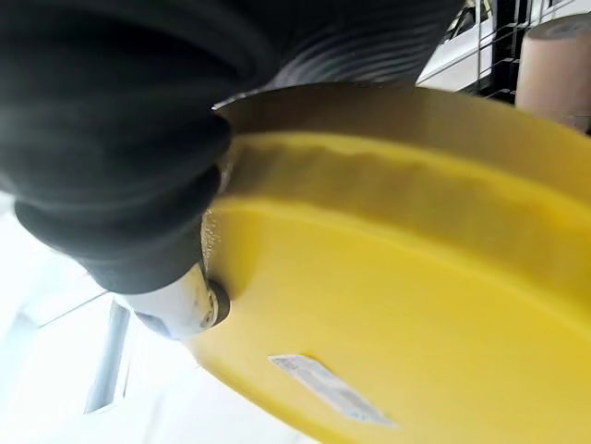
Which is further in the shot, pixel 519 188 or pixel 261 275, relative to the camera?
pixel 261 275

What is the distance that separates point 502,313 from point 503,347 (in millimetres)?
18

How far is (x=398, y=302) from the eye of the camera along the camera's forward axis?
85 mm

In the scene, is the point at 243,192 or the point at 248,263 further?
the point at 248,263

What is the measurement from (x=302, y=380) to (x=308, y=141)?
13.8cm

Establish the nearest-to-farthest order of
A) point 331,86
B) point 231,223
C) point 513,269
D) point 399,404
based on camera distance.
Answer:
point 513,269 < point 331,86 < point 231,223 < point 399,404

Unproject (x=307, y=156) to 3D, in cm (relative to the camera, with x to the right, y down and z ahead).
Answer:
(0.6, -1.8, 6.5)

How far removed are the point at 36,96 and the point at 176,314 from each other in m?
0.064

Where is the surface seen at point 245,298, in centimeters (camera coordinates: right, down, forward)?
(-1.5, 2.6, 12.2)

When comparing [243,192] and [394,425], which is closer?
[243,192]

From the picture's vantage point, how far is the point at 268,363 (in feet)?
0.526

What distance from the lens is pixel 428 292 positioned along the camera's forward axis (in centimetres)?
7.5

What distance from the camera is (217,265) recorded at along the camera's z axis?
0.113m

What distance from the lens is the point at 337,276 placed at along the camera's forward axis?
0.086 metres

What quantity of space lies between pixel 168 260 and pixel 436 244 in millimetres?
56

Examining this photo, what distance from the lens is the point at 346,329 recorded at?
111 millimetres

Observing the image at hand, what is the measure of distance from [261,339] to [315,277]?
0.067 metres

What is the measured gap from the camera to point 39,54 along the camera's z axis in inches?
1.46

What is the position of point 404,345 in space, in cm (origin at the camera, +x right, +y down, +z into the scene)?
(4.3, 3.8, 10.2)

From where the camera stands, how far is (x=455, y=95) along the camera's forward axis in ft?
0.200

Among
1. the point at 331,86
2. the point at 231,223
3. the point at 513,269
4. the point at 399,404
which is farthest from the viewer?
the point at 399,404

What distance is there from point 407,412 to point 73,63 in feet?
0.563

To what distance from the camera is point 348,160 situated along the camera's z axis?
2.38 inches
